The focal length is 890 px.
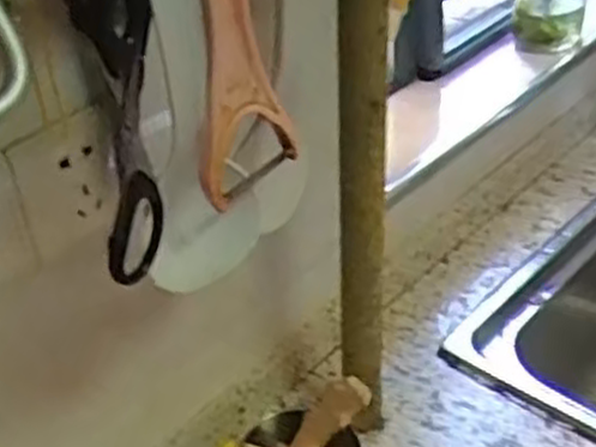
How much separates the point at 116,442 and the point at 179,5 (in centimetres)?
39.0

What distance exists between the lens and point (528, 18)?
1028 millimetres

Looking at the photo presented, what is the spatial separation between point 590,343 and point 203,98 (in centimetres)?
81.3

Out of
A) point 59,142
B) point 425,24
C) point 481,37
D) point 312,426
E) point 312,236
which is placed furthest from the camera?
point 481,37

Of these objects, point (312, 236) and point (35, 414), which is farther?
point (312, 236)

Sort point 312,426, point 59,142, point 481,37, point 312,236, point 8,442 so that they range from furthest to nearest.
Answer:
point 481,37
point 312,236
point 312,426
point 8,442
point 59,142

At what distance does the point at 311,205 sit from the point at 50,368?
0.833 ft

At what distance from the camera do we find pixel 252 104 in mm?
434

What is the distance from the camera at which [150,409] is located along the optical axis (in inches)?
27.04

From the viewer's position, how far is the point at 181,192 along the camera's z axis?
1.472 feet

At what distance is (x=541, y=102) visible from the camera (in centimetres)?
102.2

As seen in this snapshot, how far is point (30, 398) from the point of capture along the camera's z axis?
587 mm

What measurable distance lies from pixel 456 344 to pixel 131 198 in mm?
486

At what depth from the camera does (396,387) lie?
2.567 ft

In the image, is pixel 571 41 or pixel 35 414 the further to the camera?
pixel 571 41

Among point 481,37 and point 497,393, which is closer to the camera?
point 497,393

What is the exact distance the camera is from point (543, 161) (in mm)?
1020

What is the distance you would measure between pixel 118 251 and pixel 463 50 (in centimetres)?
70.8

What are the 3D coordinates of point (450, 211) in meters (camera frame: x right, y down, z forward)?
(0.156, -0.013, 0.924)

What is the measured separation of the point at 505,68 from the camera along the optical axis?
3.431 ft

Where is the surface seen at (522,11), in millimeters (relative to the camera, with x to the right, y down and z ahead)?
(253, -241, 1018)

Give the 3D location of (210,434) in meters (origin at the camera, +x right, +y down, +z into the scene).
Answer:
(-0.071, 0.171, 0.723)

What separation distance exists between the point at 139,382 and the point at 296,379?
0.154 meters
